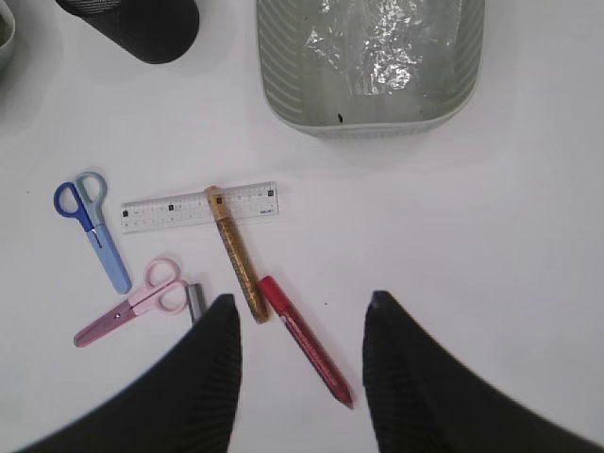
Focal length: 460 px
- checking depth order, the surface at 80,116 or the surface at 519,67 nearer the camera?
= surface at 519,67
